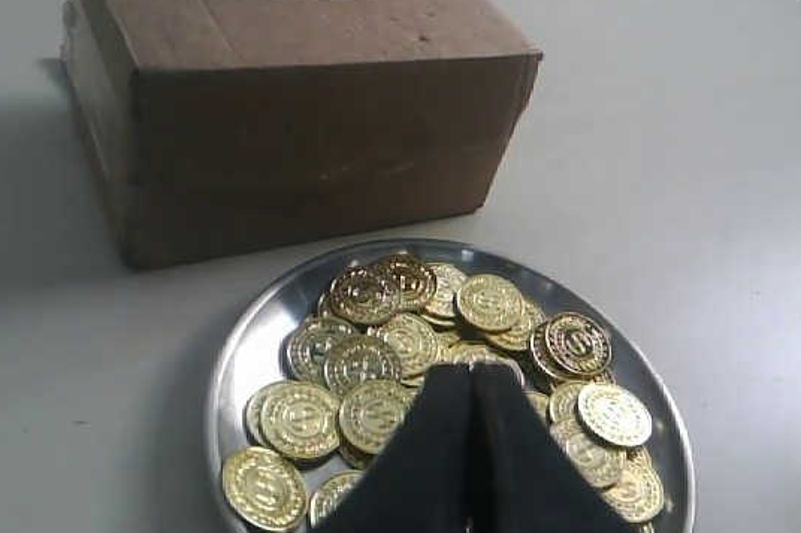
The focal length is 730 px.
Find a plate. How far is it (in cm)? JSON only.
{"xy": [250, 359], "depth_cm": 29.8}
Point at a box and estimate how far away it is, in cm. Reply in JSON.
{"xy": [283, 88], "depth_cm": 30.1}
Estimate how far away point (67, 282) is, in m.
0.315
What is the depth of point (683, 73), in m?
0.655
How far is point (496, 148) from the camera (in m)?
0.396
